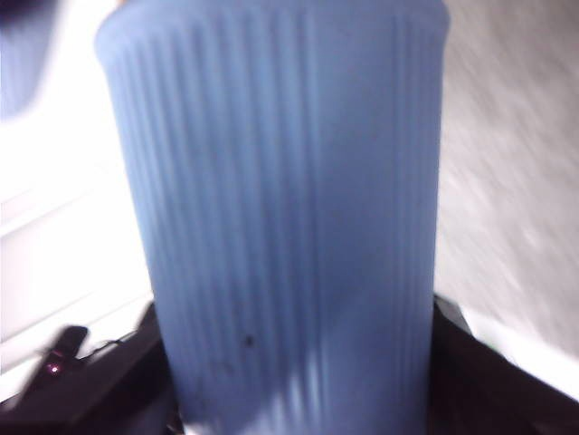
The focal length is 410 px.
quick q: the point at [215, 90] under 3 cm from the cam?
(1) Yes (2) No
2
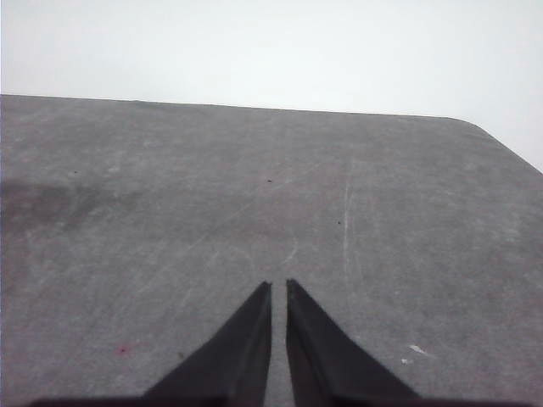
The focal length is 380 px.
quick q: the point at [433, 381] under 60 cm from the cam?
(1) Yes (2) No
1
